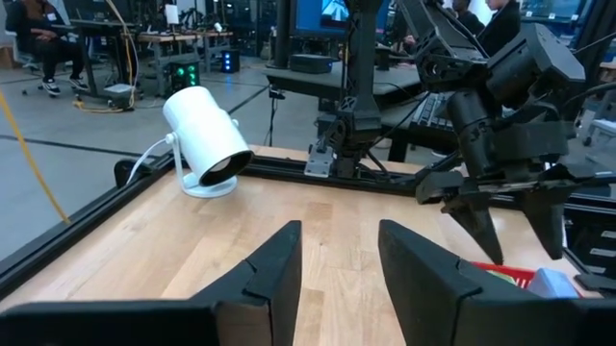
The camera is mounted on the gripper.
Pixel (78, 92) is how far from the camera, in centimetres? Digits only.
377.8
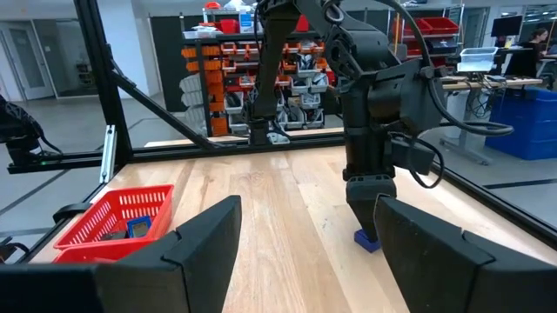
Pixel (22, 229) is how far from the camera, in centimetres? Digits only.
195.9
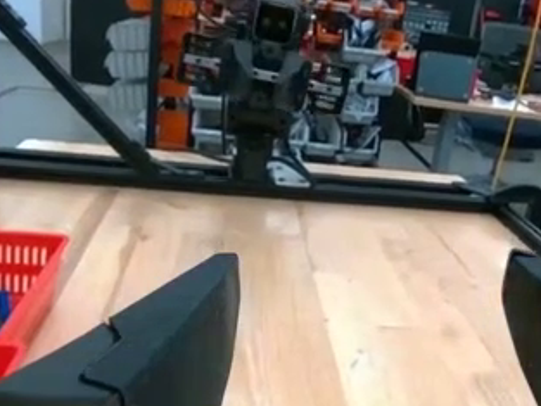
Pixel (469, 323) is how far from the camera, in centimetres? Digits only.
52.3
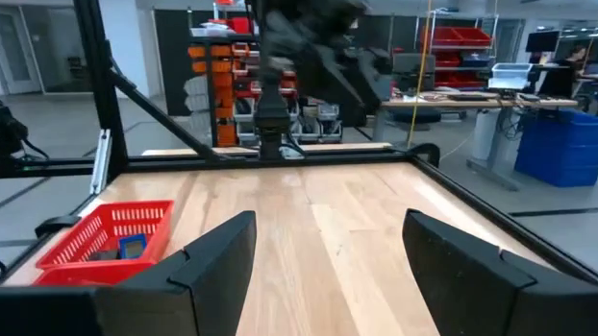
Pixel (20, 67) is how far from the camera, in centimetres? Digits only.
453.6
